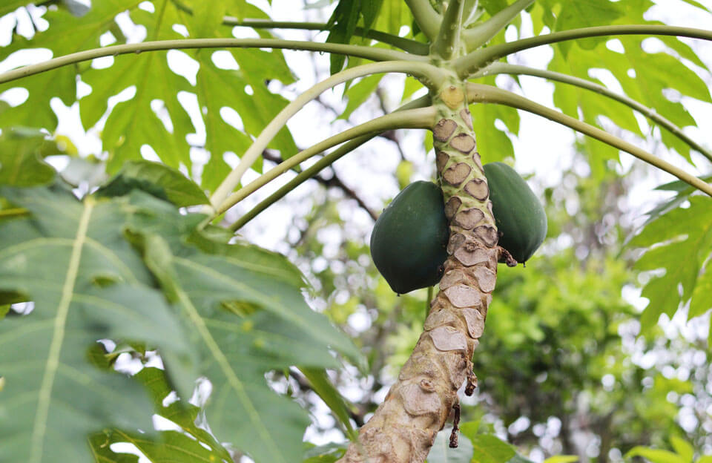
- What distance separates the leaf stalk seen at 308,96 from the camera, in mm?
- approximately 1594 millimetres
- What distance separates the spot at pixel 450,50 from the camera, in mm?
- approximately 1817 millimetres
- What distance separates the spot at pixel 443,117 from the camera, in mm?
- approximately 1746 millimetres
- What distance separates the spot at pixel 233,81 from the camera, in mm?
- approximately 2347 millimetres
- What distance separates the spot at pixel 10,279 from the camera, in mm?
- approximately 1104 millimetres
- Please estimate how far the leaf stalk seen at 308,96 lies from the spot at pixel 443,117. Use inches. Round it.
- approximately 10 inches
